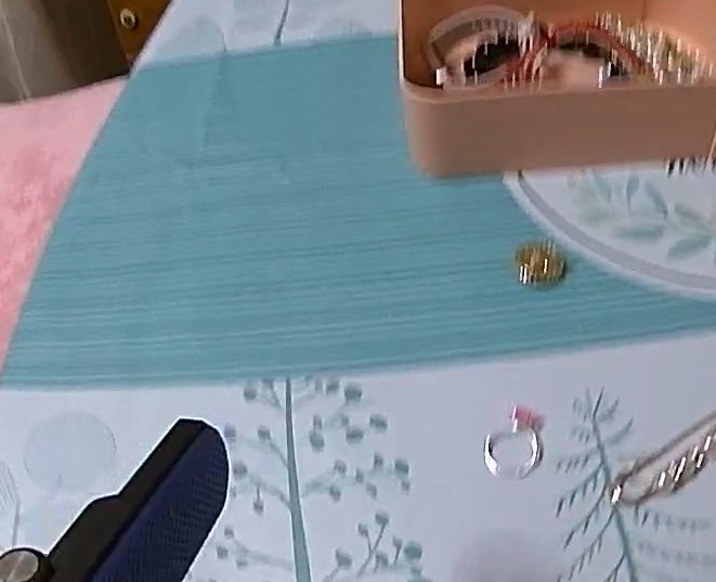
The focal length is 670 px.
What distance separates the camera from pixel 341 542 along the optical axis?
0.658 feet

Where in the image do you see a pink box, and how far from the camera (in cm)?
[600,124], 26.2 cm

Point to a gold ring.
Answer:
(541, 264)

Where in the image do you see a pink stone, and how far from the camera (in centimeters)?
[513,449], 21.0 centimeters

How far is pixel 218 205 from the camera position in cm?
30.5

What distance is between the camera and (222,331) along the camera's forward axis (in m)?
0.260

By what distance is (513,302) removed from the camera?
24.5 cm

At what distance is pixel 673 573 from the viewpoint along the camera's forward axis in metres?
0.173

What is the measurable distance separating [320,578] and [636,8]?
0.342 m

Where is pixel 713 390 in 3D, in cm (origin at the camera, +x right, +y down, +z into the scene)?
(12.2, 3.7, 20.6)

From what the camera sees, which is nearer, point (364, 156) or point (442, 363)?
point (442, 363)

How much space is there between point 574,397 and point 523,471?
0.033 m

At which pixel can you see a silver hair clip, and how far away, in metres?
[681,460], 0.195 metres

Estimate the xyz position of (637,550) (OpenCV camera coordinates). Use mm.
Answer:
(82, 81, 180)

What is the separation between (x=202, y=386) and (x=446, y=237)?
0.375 feet

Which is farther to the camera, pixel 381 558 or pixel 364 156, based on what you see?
pixel 364 156

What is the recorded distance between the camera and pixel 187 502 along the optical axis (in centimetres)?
10.2

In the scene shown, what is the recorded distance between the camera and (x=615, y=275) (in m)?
0.245

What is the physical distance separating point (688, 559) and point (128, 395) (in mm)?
206

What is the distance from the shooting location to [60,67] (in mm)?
1199

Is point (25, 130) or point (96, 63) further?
point (96, 63)
